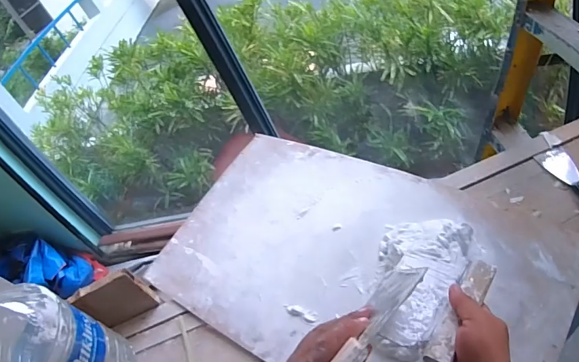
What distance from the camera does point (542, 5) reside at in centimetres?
65.4

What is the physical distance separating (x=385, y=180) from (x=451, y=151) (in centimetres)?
111.9

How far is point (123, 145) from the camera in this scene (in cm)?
223.1

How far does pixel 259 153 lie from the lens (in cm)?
93.7

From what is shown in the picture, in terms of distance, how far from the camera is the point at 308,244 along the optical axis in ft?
2.421

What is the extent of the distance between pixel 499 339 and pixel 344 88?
1669 millimetres

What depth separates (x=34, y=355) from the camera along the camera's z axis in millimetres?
578

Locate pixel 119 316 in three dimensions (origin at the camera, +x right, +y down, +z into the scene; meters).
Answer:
(-0.333, 0.253, 0.730)

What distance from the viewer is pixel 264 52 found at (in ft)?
6.369

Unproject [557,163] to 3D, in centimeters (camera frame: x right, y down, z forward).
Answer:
(50.9, -5.6, 67.8)

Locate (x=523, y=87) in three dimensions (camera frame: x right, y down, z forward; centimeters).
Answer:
(51.7, -23.2, 81.6)

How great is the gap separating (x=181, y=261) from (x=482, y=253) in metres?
0.565

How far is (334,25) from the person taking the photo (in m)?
1.959

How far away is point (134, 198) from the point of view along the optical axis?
90.30 inches

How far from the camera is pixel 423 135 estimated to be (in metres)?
1.834
